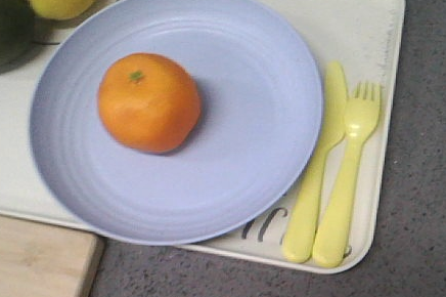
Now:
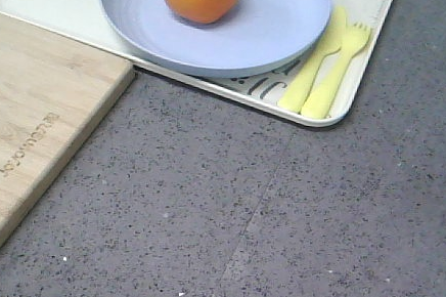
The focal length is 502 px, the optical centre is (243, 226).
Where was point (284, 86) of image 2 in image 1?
[285, 214]
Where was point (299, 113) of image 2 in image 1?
[310, 259]
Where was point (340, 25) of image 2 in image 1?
[338, 96]
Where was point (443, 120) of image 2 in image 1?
out of view
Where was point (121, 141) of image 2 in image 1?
out of view
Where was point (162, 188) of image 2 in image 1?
out of view
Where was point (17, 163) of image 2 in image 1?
out of view
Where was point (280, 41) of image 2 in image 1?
[269, 143]
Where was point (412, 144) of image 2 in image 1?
out of view
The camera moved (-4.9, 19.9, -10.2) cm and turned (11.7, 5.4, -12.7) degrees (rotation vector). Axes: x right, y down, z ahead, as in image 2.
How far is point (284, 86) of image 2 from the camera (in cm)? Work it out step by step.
Same point in image 1: (285, 214)
Lens distortion: small
Corrected for the turn = (285, 214) rotated by (-11.7, -5.4, 12.7) degrees = (228, 321)
Disparity in y = 321 - 86 = 235 px
Pixels from centre = 321 - 226 = 95 px
Depth = (focal length · move down - pixels from centre · move ahead) / disparity = (502 · 19.9 - 95 · (-10.2)) / 235 = (9989.8 - (-969)) / 235 = 10958.8 / 235 = 46.6 cm
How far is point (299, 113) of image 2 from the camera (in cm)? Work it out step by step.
Same point in image 1: (310, 259)
Lens distortion: small
Corrected for the turn = (310, 259) rotated by (-11.7, -5.4, 12.7) degrees = (243, 373)
Disparity in y = 373 - 113 = 260 px
Pixels from centre = 373 - 226 = 147 px
Depth = (focal length · move down - pixels from centre · move ahead) / disparity = (502 · 19.9 - 147 · (-10.2)) / 260 = (9989.8 - (-1499.4)) / 260 = 11489.2 / 260 = 44.2 cm
